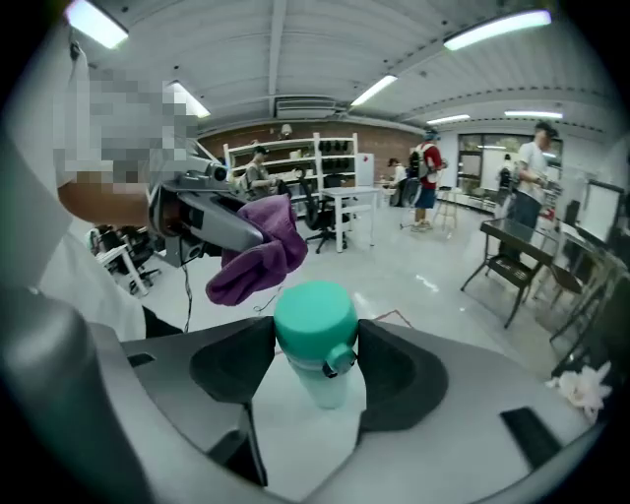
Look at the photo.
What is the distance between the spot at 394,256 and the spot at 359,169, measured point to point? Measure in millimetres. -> approx 2891 millimetres
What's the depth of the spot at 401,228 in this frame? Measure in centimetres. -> I'd estimate 256.1 centimetres.
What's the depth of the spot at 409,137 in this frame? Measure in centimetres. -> It's about 404.0 centimetres away.
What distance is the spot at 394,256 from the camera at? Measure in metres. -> About 1.775 metres from the camera.
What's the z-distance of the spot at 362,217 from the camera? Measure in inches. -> 136.6 inches from the camera.
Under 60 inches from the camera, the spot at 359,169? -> No.
